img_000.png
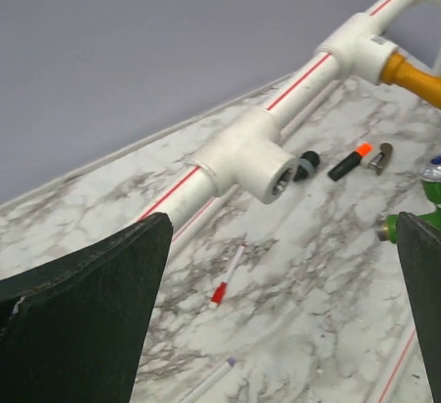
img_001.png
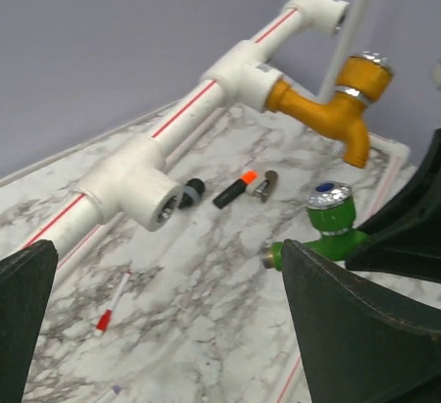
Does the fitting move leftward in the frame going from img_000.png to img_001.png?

yes

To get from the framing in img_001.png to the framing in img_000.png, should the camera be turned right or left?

left

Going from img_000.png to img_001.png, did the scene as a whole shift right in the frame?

no

